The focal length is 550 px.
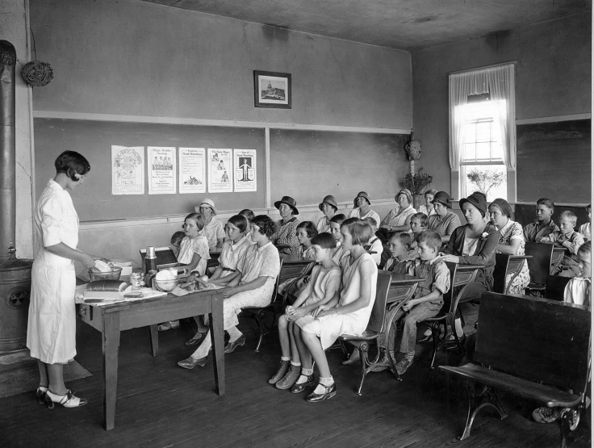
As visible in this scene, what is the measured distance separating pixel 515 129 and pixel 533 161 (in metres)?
0.67

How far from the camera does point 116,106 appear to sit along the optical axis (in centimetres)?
741

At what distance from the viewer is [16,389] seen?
13.0ft

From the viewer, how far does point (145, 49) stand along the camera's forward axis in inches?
301

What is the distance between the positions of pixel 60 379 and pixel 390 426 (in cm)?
218

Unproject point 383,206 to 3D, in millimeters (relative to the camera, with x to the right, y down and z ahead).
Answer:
(1694, -347, 10750)

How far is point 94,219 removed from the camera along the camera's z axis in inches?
286

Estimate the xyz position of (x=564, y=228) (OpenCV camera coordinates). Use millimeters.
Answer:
(3112, 56, 6406)

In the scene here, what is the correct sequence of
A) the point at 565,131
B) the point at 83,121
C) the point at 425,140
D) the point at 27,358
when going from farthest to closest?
the point at 425,140
the point at 565,131
the point at 83,121
the point at 27,358

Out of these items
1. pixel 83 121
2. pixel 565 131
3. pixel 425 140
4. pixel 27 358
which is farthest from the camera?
pixel 425 140

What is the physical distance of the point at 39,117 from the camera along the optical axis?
6754 mm

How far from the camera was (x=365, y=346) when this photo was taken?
3855 millimetres

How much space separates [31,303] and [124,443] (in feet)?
3.90

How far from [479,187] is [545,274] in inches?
187

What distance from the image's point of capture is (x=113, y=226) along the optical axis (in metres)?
7.38

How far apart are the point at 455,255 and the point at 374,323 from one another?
6.08 ft

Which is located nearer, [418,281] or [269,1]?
[418,281]

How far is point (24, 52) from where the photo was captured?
5.96m

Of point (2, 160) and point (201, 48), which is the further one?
point (201, 48)

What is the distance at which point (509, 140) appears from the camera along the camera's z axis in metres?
9.53

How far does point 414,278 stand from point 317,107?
5.90 meters

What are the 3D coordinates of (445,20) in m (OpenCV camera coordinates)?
(2.40, -3.27, 8.86)

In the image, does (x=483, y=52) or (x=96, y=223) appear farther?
(x=483, y=52)
